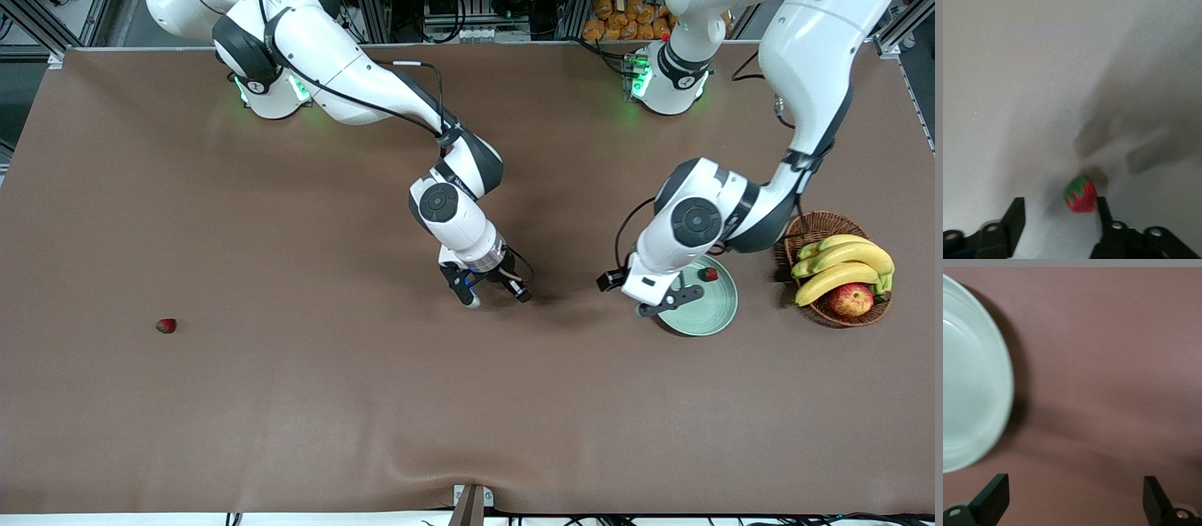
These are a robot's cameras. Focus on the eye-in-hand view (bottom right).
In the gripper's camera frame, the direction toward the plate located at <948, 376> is up.
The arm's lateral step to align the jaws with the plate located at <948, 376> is 5.4 inches left.
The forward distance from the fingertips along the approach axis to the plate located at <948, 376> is 3.0 inches.
